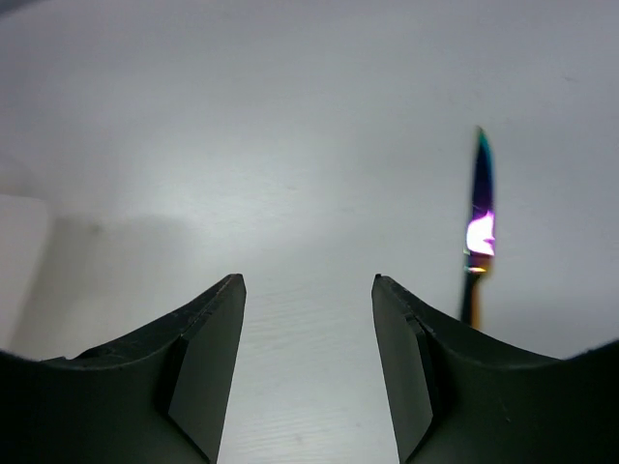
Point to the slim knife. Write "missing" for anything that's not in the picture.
(x=481, y=208)
